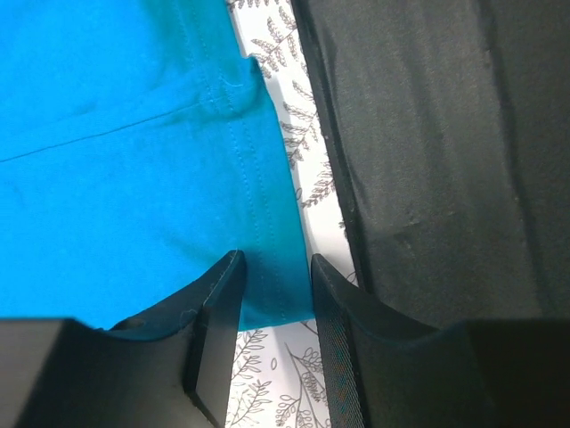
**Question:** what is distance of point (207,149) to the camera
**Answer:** 15.0 centimeters

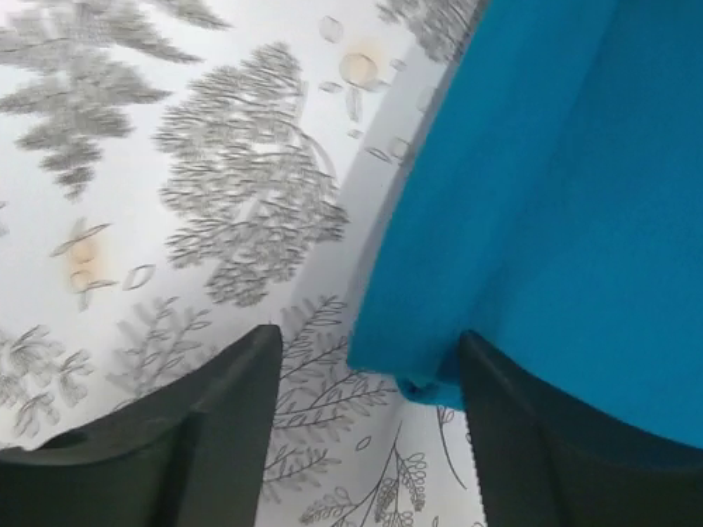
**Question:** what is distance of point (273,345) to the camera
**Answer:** 15.0 centimeters

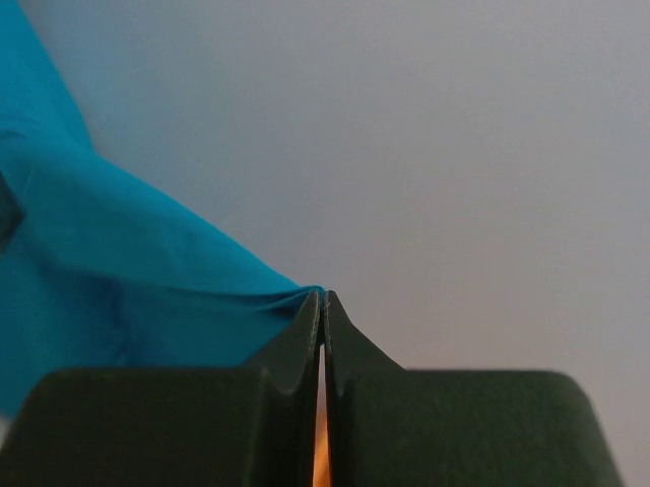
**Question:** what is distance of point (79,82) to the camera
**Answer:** 35.2 centimeters

